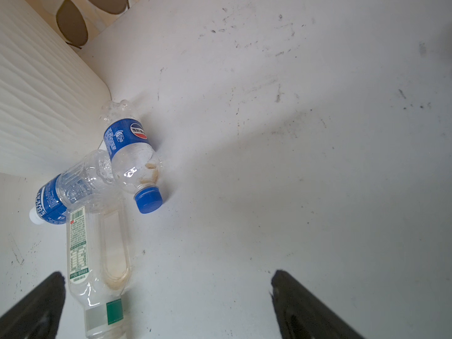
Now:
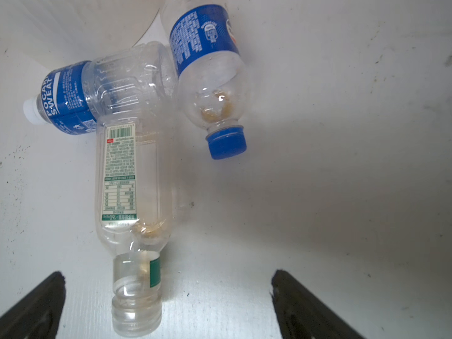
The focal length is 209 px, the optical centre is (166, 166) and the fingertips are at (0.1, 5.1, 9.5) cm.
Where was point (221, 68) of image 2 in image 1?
[131, 155]
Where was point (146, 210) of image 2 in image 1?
[94, 263]
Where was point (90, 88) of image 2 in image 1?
[61, 191]
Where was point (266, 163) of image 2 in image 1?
[185, 204]
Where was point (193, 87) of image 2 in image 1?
[120, 171]
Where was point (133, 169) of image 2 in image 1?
[84, 237]
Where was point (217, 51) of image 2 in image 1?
[125, 145]
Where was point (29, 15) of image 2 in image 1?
[22, 161]
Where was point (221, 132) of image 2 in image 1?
[140, 193]
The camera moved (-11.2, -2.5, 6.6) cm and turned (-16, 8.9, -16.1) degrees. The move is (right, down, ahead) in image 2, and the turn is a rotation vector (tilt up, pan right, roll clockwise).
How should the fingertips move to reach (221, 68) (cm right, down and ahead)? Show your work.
Match in image 1: (131, 155)
Lens distortion: small
Corrected for the turn = (131, 155) rotated by (16, -8.9, 16.1) degrees = (107, 78)
Shift in x = 107 - 221 = -114 px
Pixels from centre = 107 - 166 = -59 px
Depth = (focal length · move right - pixels from centre · move ahead) / shift = (209 · (-11.2) - (-59) · 6.6) / (-114) = (-2340.8 - (-389.4)) / (-114) = -1951.4 / (-114) = 17.1 cm
Right of the camera ≈ 4.4 cm
Down from the camera ≈ -7.5 cm
From the fingertips = (right, down, depth) - fingertips = (4.4, -7.5, 17.1) - (0.1, 5.1, 9.5) = (4.3, -12.6, 7.6) cm
Would closing now pinch that exact spot? no
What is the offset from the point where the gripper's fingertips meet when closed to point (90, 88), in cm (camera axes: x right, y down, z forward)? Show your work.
Match in image 1: (61, 191)
Lens distortion: small
Corrected for the turn = (61, 191) rotated by (16, -8.9, 16.1) degrees = (19, 93)
Shift in x = 19 - 90 = -71 px
Pixels from centre = 19 - 166 = -147 px
Depth = (focal length · move right - pixels from centre · move ahead) / shift = (209 · (-11.2) - (-147) · 6.6) / (-71) = (-2340.8 - (-970.2)) / (-71) = -1370.6 / (-71) = 19.3 cm
Right of the camera ≈ -7.0 cm
Down from the camera ≈ -6.7 cm
From the fingertips = (right, down, depth) - fingertips = (-7.0, -6.7, 19.3) - (0.1, 5.1, 9.5) = (-7.1, -11.8, 9.8) cm
Would closing now pinch that exact spot? no
